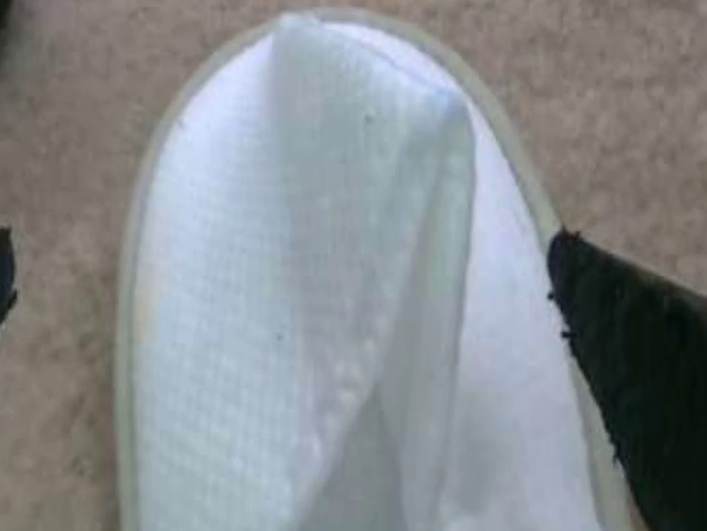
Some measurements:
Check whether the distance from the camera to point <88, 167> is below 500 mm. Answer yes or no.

Yes

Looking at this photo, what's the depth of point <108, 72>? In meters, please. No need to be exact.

0.23 m

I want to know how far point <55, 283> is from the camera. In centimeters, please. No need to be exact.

18 cm

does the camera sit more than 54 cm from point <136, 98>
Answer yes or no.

No

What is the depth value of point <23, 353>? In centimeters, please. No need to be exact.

17 cm

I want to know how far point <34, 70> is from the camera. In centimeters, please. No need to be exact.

25 cm

